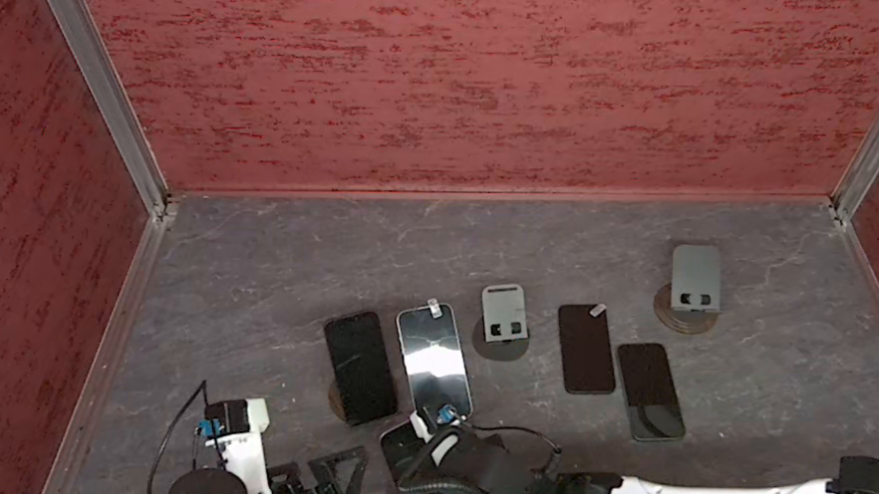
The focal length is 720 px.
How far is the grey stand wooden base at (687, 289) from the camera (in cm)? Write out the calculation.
Physical size ~ 13.9 cm
Edges: (687, 242), (687, 336)
Size in pixels = 336 - 242 = 94 px
Distance = focal length * physical size / size in pixels = 720 * 13.9 / 94 = 106.5 cm
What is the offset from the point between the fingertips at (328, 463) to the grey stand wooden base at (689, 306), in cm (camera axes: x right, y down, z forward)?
45.7, -14.5, 28.8
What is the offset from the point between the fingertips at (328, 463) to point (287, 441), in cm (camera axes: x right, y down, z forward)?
-9.7, 3.0, 21.6
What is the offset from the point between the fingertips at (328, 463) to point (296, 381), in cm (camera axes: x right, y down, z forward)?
-9.9, -4.0, 27.3
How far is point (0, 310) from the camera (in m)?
0.86
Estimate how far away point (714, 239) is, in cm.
118.2
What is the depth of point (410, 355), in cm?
90.8
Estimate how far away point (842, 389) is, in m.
1.01
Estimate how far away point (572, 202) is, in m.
1.23
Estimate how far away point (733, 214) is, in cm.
121.4
